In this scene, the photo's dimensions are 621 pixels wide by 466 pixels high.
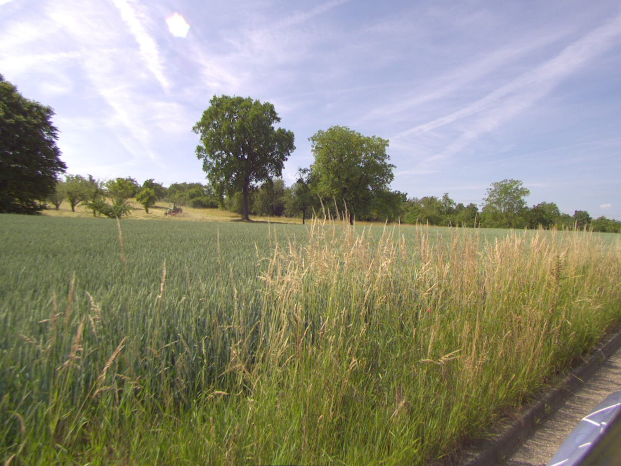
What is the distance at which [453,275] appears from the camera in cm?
419

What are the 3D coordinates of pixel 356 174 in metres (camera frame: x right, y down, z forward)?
(6.53, -8.01, 55.41)

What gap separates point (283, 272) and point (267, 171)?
216ft

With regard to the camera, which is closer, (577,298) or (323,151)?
(577,298)

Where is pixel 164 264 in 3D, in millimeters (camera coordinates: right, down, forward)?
(-2002, 415, 5166)

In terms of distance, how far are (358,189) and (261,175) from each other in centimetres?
1500

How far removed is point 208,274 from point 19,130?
3924cm

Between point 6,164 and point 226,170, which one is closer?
point 6,164

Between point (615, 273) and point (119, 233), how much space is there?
1105 cm

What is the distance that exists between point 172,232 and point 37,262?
282 inches

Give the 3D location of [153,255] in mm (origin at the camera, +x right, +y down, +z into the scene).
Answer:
(-2676, 369, 6411)

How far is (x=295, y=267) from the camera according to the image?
5.68 meters

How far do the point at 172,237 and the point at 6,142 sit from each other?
29971 mm

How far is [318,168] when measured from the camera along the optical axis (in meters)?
58.8

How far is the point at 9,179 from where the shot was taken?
30.5 meters

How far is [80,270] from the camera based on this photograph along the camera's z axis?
14.8 feet

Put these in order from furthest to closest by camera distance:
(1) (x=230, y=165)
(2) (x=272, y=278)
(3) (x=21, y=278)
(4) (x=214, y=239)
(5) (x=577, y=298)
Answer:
1. (1) (x=230, y=165)
2. (4) (x=214, y=239)
3. (5) (x=577, y=298)
4. (2) (x=272, y=278)
5. (3) (x=21, y=278)

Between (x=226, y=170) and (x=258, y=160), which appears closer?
(x=226, y=170)

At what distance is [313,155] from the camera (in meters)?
61.1

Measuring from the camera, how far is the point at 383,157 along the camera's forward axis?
5721cm

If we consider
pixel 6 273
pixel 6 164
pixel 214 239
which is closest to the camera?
pixel 6 273

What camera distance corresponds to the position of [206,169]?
61985mm

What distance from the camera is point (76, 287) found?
3.51m
